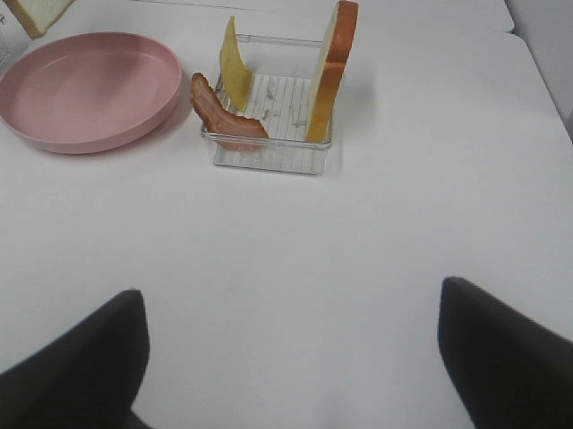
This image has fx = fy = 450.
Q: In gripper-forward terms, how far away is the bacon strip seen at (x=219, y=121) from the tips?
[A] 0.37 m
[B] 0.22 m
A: A
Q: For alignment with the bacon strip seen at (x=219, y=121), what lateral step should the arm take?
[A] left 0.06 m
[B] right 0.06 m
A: A
